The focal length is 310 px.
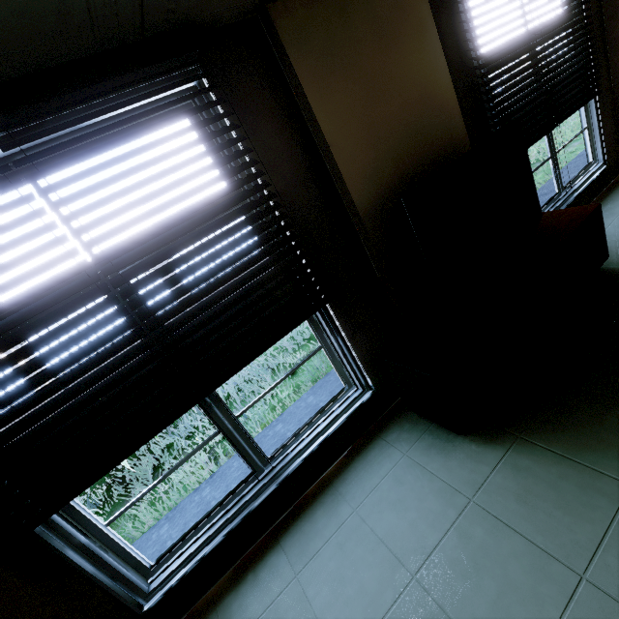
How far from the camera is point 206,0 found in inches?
58.1

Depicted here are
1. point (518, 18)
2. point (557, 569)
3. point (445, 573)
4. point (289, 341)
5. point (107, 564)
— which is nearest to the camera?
point (557, 569)

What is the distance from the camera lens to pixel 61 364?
1.50 metres

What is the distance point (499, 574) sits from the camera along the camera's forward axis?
141cm

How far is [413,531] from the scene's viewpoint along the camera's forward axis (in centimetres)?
173

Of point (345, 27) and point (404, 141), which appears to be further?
point (404, 141)

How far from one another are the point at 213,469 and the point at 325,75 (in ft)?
12.8

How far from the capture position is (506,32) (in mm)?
2758

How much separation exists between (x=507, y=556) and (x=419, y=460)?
666 mm

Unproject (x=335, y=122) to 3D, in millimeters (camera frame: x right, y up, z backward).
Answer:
(165, 1203, -1989)

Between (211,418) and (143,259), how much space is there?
3.38 feet

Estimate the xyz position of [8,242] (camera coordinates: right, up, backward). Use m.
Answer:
(-1.35, 0.30, -1.38)

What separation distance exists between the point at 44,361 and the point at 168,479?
322cm

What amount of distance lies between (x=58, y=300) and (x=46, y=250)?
0.23 metres

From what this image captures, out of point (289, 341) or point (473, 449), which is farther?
point (289, 341)

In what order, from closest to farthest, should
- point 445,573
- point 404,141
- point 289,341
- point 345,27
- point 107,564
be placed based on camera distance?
point 445,573 < point 107,564 < point 345,27 < point 404,141 < point 289,341

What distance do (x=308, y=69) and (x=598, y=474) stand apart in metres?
2.72

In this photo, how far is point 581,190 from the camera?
3666 mm

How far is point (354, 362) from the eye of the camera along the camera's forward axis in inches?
93.2

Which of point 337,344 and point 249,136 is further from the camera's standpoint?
point 337,344

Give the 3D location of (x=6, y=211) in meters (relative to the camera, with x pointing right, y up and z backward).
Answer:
(-1.30, 0.42, -1.33)

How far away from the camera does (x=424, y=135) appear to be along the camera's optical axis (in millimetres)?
2350

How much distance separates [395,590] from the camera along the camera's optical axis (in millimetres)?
1551
